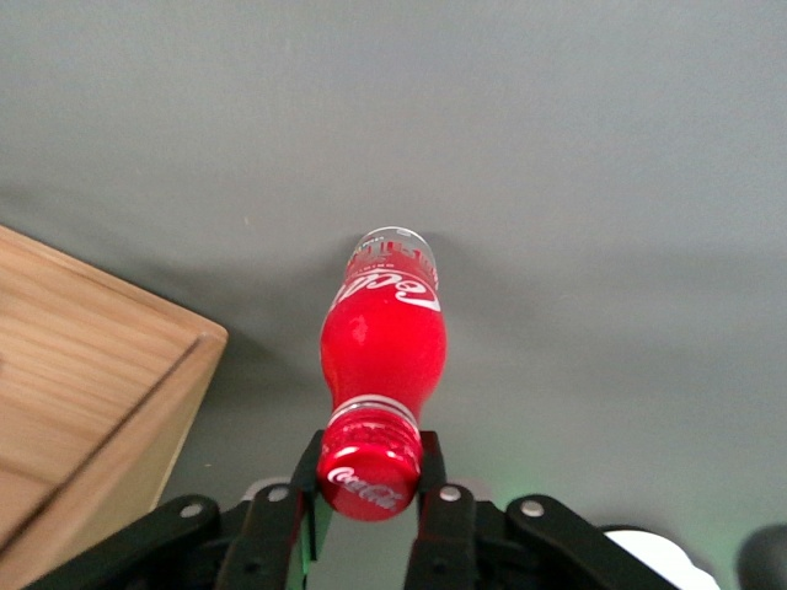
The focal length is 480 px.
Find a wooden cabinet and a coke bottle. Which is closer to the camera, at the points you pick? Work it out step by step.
Wooden cabinet: at (86, 381), depth ≈ 24.2 cm
Coke bottle: at (381, 338), depth ≈ 16.5 cm
Depths: 16.5 < 24.2
Closer to the camera: coke bottle
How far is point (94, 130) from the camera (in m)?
0.299
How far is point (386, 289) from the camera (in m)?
0.187
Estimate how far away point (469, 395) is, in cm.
37.8
